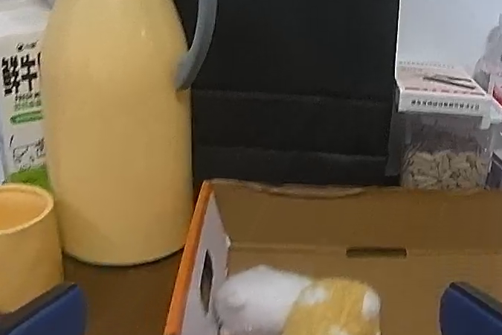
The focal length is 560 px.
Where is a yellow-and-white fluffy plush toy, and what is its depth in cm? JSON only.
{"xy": [335, 313], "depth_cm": 34.3}
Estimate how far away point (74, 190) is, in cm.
46.4
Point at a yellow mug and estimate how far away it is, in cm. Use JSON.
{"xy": [9, 246], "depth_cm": 38.6}
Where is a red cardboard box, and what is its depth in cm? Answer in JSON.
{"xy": [406, 243], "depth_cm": 51.8}
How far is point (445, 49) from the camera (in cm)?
67.3
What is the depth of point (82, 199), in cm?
46.4
